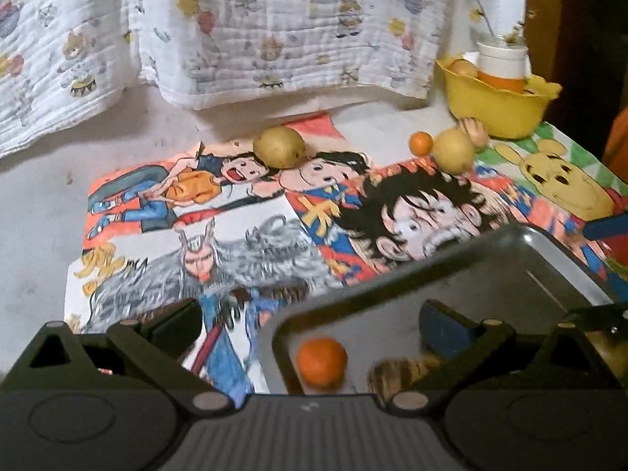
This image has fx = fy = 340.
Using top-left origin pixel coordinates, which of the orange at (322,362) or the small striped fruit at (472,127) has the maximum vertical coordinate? The orange
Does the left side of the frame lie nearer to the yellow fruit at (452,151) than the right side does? No
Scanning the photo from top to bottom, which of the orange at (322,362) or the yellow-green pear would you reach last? The orange
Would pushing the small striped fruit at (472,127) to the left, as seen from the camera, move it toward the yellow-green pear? Yes
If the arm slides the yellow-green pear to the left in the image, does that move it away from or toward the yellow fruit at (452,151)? Away from
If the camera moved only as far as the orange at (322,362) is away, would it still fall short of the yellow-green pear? Yes
